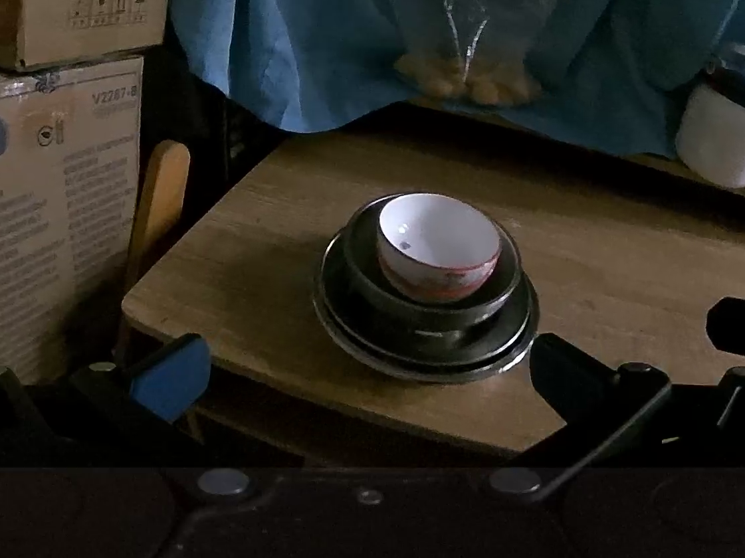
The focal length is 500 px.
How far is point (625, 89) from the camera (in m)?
0.519
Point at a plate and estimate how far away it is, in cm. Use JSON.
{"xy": [423, 359], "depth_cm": 30.1}
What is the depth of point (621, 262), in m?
0.443
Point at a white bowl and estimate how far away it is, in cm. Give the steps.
Position in the image: (439, 247)
Edge pixels: (377, 248), (502, 248)
Size in pixels = 502 - 377 = 125 px
Actual size ≈ 8.5 cm
Distance = focal length · actual size / size in pixels = 500 · 8.5 / 125 = 34.0 cm
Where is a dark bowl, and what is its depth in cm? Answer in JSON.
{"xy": [430, 318], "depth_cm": 30.7}
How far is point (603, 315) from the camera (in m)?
0.380
